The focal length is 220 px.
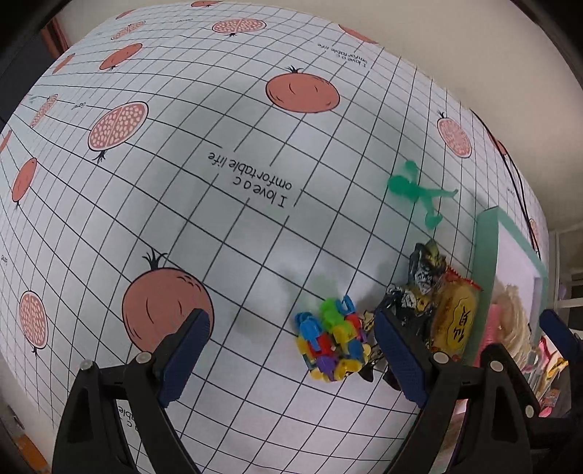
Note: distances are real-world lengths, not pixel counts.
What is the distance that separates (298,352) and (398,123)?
233mm

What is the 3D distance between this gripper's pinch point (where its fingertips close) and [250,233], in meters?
0.054

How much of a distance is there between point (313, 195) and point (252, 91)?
114mm

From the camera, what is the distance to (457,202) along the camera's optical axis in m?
0.185

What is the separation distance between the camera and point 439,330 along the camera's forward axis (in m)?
0.132

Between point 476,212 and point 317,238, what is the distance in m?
0.199

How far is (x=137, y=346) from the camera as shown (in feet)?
0.375

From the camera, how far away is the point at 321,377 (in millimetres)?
134

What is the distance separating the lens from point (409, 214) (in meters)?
0.173

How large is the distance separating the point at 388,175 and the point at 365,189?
0.101 feet

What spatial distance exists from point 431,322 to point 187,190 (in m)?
0.200

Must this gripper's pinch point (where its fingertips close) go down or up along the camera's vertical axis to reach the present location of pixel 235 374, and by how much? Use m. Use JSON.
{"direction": "down", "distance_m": 0.050}

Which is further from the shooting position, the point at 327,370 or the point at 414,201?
the point at 414,201

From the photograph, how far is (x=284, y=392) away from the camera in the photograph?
0.133 meters

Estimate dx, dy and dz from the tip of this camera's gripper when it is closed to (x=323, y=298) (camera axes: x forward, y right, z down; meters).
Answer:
(0.021, 0.023, 0.000)

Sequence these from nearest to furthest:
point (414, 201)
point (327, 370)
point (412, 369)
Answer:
point (412, 369) < point (327, 370) < point (414, 201)

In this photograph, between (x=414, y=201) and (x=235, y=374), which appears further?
(x=414, y=201)

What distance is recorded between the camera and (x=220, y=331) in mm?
131

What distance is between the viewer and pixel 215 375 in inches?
4.91

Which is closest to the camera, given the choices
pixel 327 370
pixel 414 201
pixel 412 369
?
pixel 412 369

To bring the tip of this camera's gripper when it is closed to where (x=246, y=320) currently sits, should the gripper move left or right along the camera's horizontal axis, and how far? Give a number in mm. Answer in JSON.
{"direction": "left", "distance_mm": 28}

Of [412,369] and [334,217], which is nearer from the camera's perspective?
[412,369]

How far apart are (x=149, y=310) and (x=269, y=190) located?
0.116 m

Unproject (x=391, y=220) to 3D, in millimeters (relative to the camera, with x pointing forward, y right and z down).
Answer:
(170, 83, -22)

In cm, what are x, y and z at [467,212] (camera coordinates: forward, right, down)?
(18.5, 19.3, -3.8)

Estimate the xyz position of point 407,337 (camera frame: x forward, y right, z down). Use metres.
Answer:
(0.079, 0.049, 0.038)

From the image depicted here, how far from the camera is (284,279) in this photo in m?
0.148
